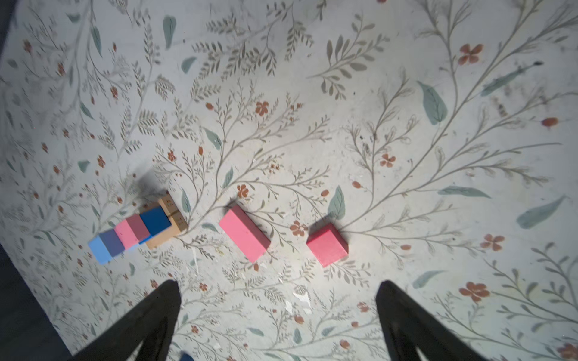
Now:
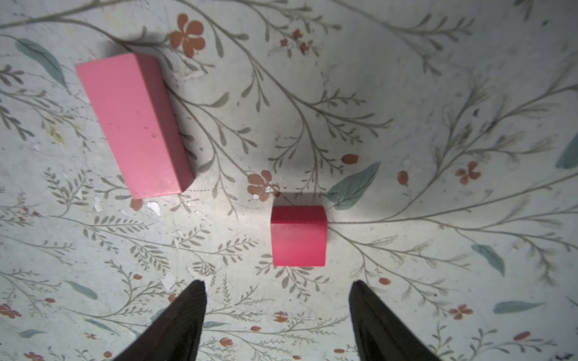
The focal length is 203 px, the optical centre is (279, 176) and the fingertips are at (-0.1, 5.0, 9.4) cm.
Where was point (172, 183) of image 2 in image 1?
[261, 249]
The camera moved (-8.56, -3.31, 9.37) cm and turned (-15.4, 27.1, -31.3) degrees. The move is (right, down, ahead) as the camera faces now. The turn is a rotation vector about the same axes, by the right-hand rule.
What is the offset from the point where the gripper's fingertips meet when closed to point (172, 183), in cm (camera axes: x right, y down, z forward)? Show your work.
Same point in image 1: (261, 249)
Lens distortion: small, but non-square pixels can throw off triangulation
Depth by eye ~ 10.2 cm
Right of the camera = (x - centre x) * depth / focal length = (172 - 279) * 10.2 / 203 = -5.4 cm
Down from the camera = (y - centre y) * depth / focal length = (183 - 176) * 10.2 / 203 = 0.4 cm
From the fingertips = (right, down, depth) - fingertips = (-5.4, 0.4, 10.2) - (-0.1, 5.0, 9.4) = (-5.3, -4.6, 0.8) cm
Between the fingers? no
